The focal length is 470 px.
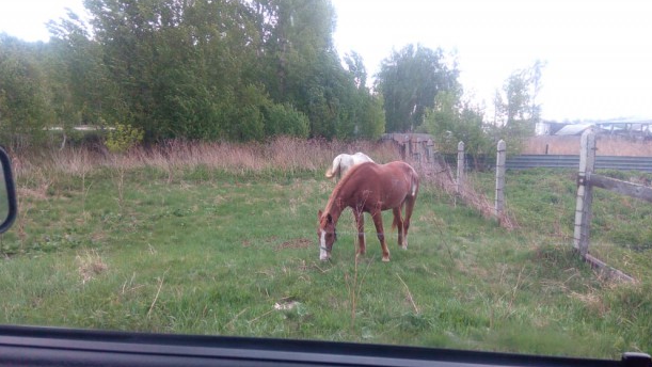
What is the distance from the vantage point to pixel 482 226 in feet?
25.0

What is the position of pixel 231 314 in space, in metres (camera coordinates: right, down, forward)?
(-0.77, 1.06, 3.82)

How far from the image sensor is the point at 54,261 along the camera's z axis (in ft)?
18.5

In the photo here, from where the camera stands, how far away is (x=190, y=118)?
1747 centimetres

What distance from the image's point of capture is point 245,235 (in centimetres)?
733

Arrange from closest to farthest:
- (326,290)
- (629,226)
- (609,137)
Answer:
1. (326,290)
2. (629,226)
3. (609,137)

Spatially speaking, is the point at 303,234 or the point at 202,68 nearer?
the point at 303,234

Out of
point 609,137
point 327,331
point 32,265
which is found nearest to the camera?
point 327,331

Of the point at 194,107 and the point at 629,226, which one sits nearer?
the point at 629,226

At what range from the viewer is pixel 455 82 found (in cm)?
2077

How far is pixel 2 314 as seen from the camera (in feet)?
12.0

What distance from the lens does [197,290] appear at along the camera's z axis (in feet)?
14.4

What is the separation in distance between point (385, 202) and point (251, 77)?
17005mm

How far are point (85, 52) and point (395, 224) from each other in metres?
14.0

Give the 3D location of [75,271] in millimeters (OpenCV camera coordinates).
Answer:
(-2653, 931, 4997)

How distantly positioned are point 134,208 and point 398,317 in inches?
275

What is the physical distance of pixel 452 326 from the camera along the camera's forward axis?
3.41 metres

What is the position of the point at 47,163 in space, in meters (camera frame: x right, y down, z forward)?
(-6.73, -0.48, 11.43)

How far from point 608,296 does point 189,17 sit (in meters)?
17.5

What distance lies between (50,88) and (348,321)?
46.5ft

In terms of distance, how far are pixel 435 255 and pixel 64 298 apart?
4.06 m

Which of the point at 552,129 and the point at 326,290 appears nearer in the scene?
the point at 326,290

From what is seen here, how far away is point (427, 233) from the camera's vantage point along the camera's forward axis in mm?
7431
